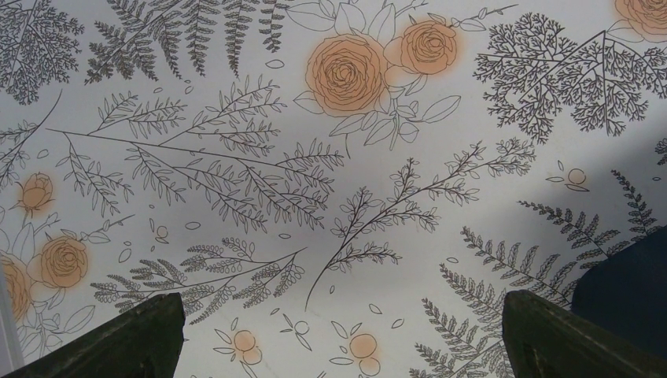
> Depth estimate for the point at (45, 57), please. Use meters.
About 0.181 meters
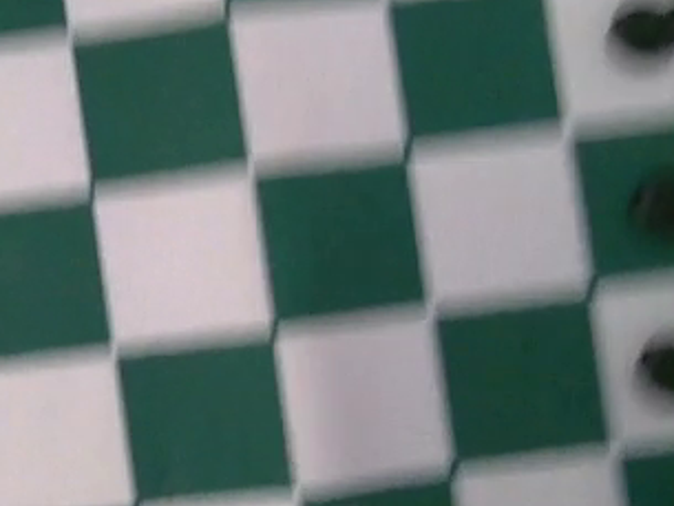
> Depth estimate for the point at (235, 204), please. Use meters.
About 0.221 meters
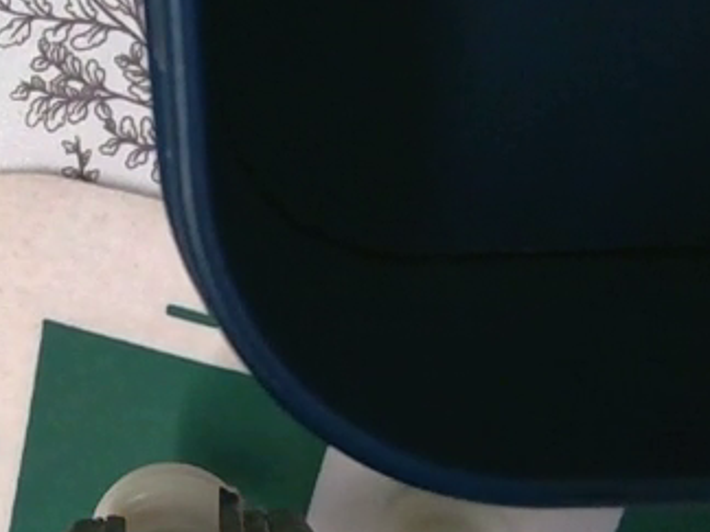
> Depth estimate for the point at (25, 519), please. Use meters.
About 0.120 meters
